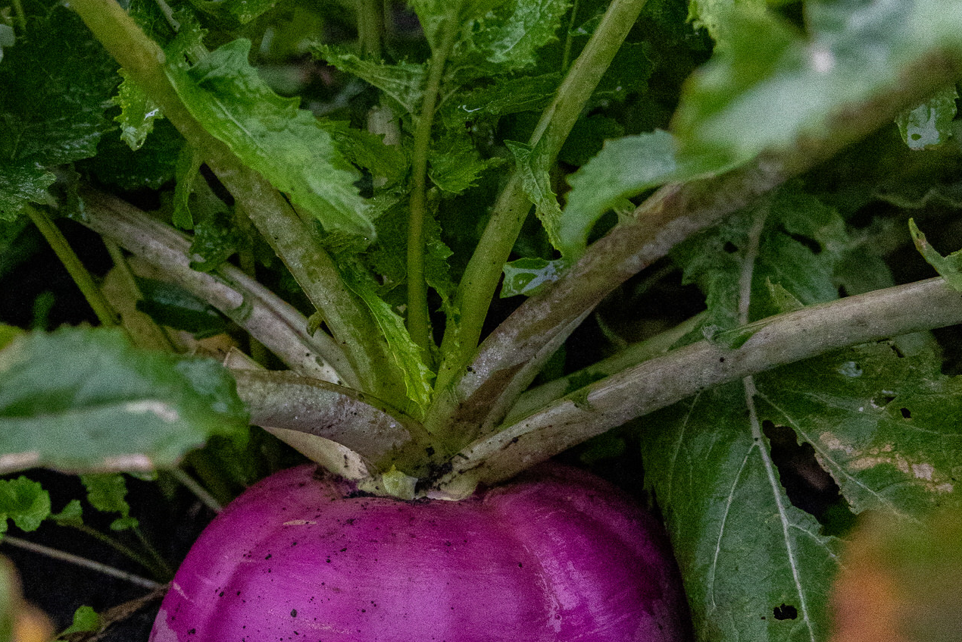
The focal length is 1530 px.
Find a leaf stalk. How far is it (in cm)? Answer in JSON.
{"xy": [420, 203], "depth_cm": 28.7}
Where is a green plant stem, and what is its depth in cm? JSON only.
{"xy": [645, 248], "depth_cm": 26.7}
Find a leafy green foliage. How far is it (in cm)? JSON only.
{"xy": [67, 410], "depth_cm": 22.1}
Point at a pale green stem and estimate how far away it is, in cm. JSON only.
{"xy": [550, 146], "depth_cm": 28.4}
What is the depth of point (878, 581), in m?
0.220
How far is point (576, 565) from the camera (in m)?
0.292
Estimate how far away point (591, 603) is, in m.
0.289
